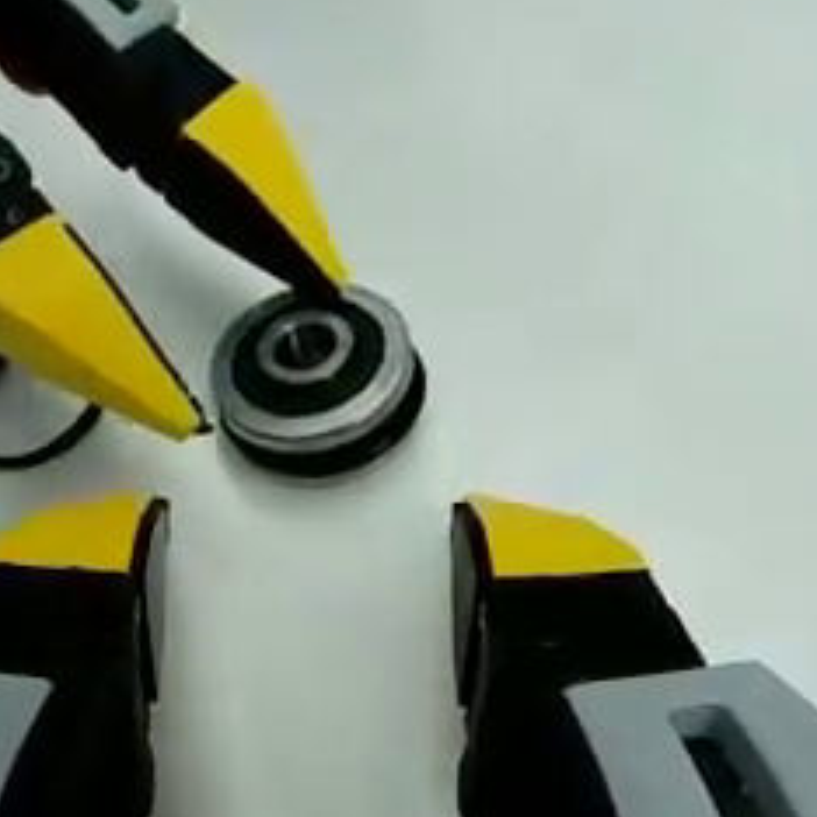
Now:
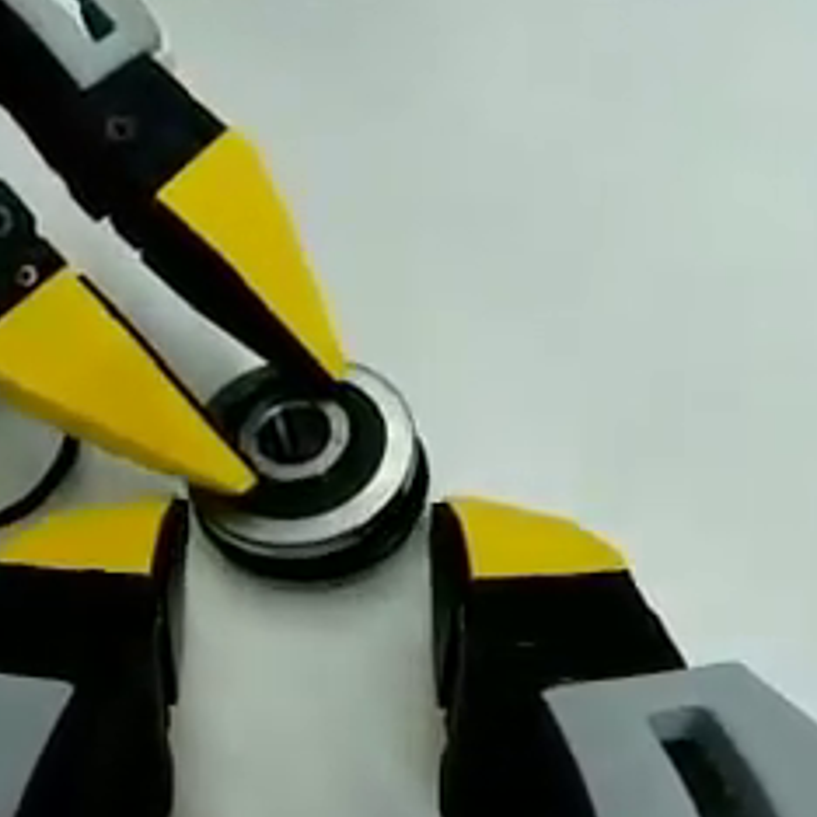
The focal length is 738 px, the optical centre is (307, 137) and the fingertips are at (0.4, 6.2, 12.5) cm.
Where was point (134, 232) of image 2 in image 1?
[157, 176]
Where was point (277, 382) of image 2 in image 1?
[283, 306]
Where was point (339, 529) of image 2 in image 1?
[344, 422]
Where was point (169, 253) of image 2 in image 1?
[185, 196]
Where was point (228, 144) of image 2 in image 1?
[240, 93]
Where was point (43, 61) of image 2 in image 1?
[83, 31]
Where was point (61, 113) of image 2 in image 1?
[98, 71]
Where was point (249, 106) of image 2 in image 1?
[254, 84]
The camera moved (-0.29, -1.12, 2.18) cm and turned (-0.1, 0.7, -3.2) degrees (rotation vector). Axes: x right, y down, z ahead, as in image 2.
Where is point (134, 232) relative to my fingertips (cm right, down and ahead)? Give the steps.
Same point in image 1: (157, 176)
Lens distortion: small
Corrected for the turn = (157, 176) rotated by (0.1, -0.7, 3.2) degrees = (146, 166)
Parallax in y = 166 - 232 = -66 px
Pixels from centre = 166 - 137 = 29 px
Depth = (focal length × move down - pixels from centre × move ahead) / parallax = (738 × (-1.12) - 29 × 2.18) / (-66) = (-826.56 - 63.22) / (-66) = -889.78 / (-66) = 13.5 cm
Right of the camera = (x - centre x) × depth / focal length = (134 - 307) × 13.5 / 738 = -3.2 cm
Down from the camera = (y - centre y) × depth / focal length = (232 - 137) × 13.5 / 738 = 1.7 cm
Offset = (right, down, depth) - fingertips = (-3.2, 1.7, 13.5) - (0.4, 6.2, 12.5) = (-3.6, -4.5, 1.0) cm
Would the fingertips close on that exact spot? no
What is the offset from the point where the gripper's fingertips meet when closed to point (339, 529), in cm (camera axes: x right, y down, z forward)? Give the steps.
Same point in image 1: (344, 422)
Lens distortion: too large to triangulate
Depth by eye ≈ 10.6 cm
Right of the camera ≈ 0.5 cm
Down from the camera ≈ 6.3 cm
Offset = (right, down, depth) - fingertips = (0.5, 6.3, 10.6) - (0.4, 6.2, 12.5) = (0.1, 0.1, -1.9) cm
Would the fingertips close on that exact spot? yes
